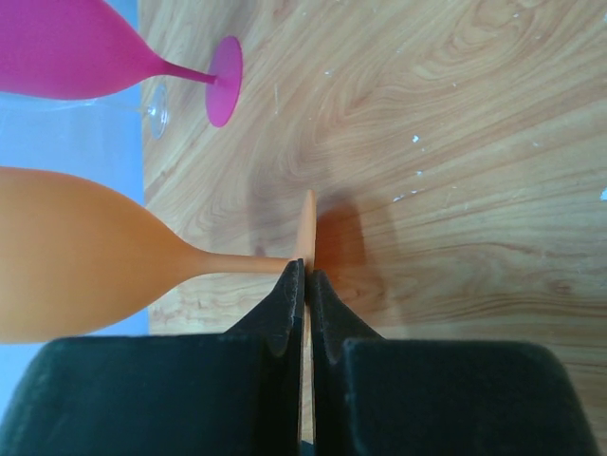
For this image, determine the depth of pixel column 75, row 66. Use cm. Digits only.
23.3
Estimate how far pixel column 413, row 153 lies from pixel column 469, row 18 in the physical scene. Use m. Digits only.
0.052
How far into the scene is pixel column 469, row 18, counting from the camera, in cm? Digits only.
13.3
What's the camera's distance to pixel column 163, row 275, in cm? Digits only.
15.9
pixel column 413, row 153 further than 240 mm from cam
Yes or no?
No.
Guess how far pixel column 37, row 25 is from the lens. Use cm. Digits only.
21.3
